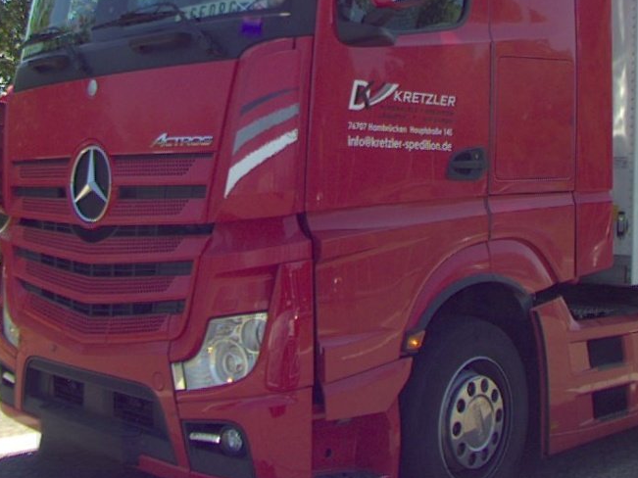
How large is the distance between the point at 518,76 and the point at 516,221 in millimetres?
680

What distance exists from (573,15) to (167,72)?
2.13 metres

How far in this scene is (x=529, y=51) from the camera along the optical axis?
490cm

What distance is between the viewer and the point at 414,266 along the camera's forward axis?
4326 millimetres

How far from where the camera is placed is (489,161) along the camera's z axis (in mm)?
4669

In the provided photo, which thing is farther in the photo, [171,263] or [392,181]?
[171,263]

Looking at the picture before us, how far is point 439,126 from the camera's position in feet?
14.5

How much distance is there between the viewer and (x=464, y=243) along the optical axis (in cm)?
453

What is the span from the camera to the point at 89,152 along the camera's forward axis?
5564 mm

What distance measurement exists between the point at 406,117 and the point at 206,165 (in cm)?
103

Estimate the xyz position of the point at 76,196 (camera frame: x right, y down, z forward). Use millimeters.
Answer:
(-1453, -244, 5714)

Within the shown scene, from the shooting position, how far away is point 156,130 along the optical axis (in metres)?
5.00

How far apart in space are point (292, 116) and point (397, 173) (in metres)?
0.52

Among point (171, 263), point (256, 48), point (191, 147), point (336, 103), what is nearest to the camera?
point (336, 103)

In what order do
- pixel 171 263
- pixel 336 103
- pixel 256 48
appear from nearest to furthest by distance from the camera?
pixel 336 103 < pixel 256 48 < pixel 171 263

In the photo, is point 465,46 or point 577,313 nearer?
point 465,46

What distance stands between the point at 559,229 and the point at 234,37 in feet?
6.30

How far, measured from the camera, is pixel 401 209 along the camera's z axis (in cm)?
437

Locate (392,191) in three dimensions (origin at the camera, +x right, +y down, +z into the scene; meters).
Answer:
(0.31, -0.20, 4.25)

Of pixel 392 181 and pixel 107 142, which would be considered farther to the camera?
pixel 107 142

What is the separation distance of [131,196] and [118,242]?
261 mm

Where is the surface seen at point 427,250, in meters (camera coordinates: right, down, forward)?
(0.47, 0.05, 4.39)

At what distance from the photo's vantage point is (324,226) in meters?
4.26
